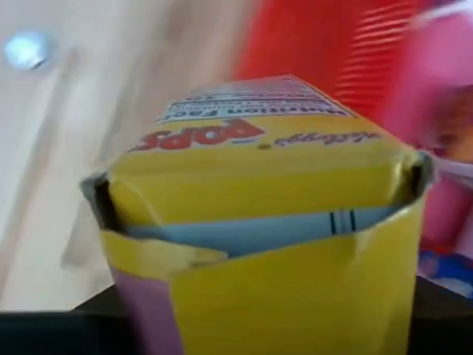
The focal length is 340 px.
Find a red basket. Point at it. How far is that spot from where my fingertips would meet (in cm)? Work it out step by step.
Where the fingertips would meet: at (265, 245), depth ≈ 10.9 cm
Red basket: at (327, 41), depth ≈ 28.5 cm
Forward = object depth - fingertip depth = 28.5 - 10.9 = 17.6 cm
Right of the fingertips ≈ 7.0 cm
Down from the fingertips ≈ -14.2 cm
Total distance = √(forward² + right² + down²) = √(17.6² + 7.0² + (-14.2)²) = 23.7 cm
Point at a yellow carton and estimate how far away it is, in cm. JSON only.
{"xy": [257, 205], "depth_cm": 5.2}
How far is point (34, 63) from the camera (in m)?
0.207
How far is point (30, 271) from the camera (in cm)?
25.6
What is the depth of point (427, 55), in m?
0.302
